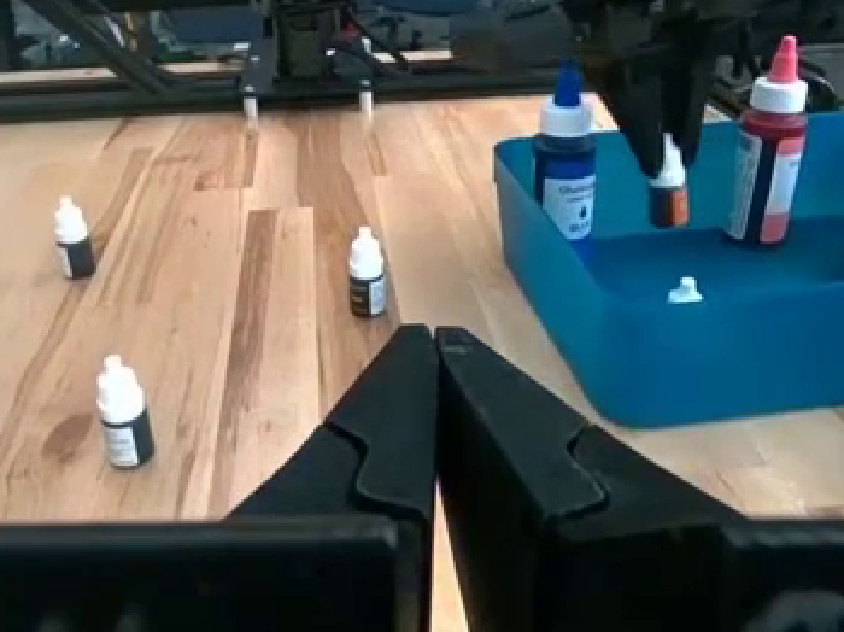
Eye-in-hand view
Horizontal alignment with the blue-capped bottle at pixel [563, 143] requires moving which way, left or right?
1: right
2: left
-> 1
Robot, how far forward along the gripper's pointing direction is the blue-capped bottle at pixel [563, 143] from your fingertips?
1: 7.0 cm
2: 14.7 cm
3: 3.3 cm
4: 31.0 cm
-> 4
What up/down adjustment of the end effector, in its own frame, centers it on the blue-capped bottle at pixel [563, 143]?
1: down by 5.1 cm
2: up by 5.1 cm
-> 1
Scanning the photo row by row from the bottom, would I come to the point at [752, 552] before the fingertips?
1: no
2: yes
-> 2
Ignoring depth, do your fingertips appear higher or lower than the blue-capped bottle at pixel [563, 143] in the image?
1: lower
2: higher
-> 1
